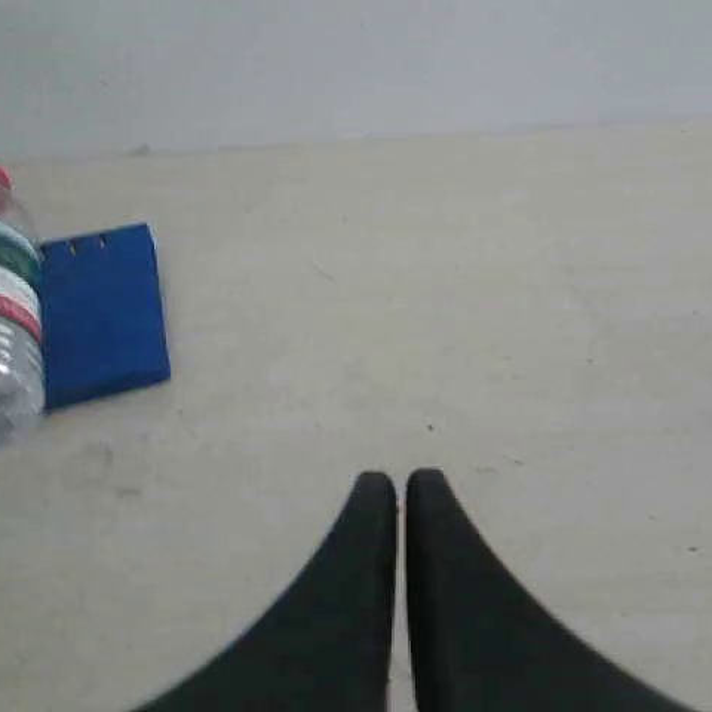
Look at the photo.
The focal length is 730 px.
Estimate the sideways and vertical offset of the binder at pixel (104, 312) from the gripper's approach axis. left by 178 millimetres / down by 76 millimetres
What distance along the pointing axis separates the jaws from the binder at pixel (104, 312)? 321 millimetres
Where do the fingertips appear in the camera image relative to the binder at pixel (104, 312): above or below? below
